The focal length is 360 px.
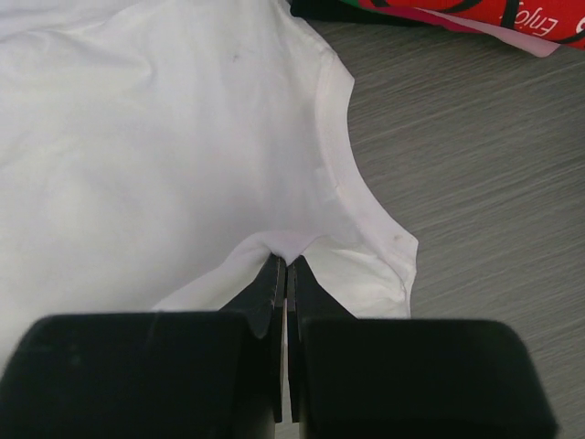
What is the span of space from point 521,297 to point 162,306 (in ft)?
1.065

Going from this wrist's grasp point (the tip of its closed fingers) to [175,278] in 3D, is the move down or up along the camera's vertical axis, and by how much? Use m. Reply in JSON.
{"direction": "down", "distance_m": 0.033}

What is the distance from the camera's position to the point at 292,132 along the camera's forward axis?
0.307 metres

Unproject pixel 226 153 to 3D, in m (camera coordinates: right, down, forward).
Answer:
(-0.058, -0.056, 0.305)

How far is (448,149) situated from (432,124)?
2.6 centimetres

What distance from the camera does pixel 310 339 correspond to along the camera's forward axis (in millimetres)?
40

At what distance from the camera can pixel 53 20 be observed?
0.289 metres

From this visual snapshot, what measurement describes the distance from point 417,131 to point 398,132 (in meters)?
0.017

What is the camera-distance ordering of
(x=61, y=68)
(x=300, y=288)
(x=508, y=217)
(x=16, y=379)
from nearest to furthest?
(x=16, y=379) < (x=300, y=288) < (x=61, y=68) < (x=508, y=217)

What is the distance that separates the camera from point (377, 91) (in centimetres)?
31.1

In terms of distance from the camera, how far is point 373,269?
305 mm

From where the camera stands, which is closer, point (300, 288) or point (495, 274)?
point (300, 288)

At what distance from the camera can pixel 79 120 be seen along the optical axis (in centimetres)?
29.4

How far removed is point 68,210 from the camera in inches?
11.70

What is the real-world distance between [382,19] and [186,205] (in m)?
0.231

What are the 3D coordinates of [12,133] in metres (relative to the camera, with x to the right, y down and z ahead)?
(-0.232, -0.070, 0.292)

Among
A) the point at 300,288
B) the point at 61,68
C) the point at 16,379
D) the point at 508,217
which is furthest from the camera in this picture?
the point at 508,217

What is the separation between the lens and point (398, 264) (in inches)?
12.46

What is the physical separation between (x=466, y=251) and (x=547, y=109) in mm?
150

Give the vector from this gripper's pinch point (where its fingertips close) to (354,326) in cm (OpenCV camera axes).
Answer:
(0.8, -0.8, -11.6)

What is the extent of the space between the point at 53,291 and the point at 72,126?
13.9 centimetres

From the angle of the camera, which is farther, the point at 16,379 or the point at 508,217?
the point at 508,217

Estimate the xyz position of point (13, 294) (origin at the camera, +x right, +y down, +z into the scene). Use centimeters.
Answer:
(-23.5, 6.3, 29.6)

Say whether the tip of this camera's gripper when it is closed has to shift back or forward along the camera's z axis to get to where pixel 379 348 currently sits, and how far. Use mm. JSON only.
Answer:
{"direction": "back", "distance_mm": 117}

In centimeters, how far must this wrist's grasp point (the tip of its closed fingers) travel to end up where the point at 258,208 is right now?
16.4

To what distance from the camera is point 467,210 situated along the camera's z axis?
32.3 centimetres

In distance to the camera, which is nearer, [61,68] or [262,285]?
[262,285]
